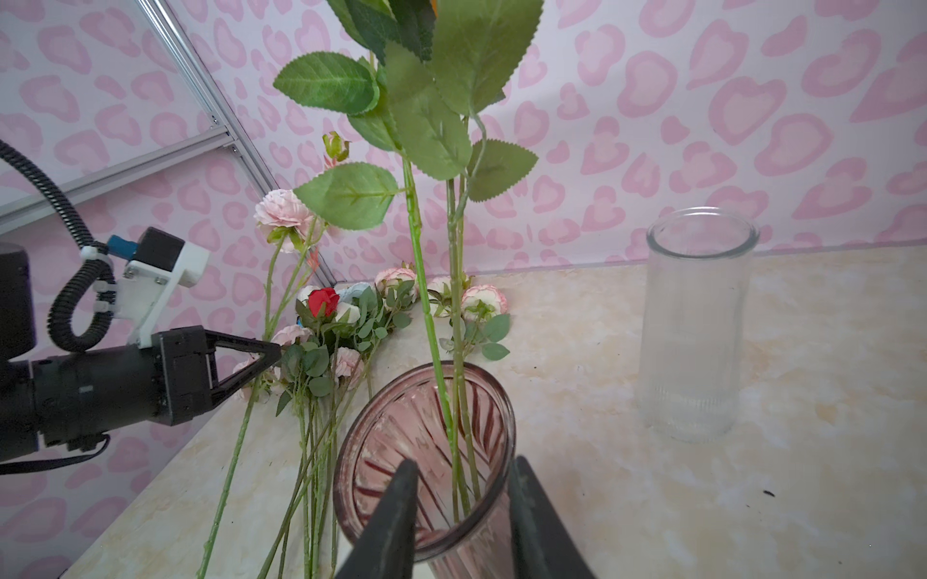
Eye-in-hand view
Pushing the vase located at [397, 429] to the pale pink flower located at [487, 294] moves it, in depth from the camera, farther
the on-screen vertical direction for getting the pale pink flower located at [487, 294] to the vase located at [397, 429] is down
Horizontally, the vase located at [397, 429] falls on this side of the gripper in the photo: left
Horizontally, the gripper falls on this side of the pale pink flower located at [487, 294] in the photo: left
